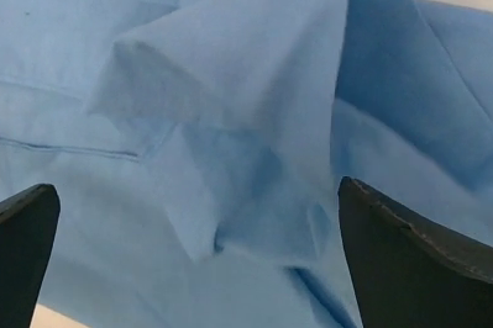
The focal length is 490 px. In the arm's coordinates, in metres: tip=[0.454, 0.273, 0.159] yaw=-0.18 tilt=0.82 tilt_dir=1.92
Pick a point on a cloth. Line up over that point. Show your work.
Cloth: at (195, 106)
Spot straight below the gripper: (292, 138)
Gap right in the image ≈ -0.057 m
Gap up in the image ≈ 0.010 m
Image right, in the arm's axes = (cos(yaw), sin(yaw)) = (cos(-0.18), sin(-0.18)) = (0.984, -0.179)
Image up, in the arm's axes = (-sin(yaw), cos(yaw)) = (0.179, 0.984)
Move = gap right × image right + gap up × image up = -0.057 × (0.984, -0.179) + 0.010 × (0.179, 0.984) = (-0.054, 0.020) m
New position = tip + move = (0.454, 0.273) + (-0.054, 0.020) = (0.400, 0.293) m
Length of the move = √((-0.054)² + 0.020²) = 0.058 m
Already lined up (within 0.02 m)? 0.058 ≥ 0.02, so no
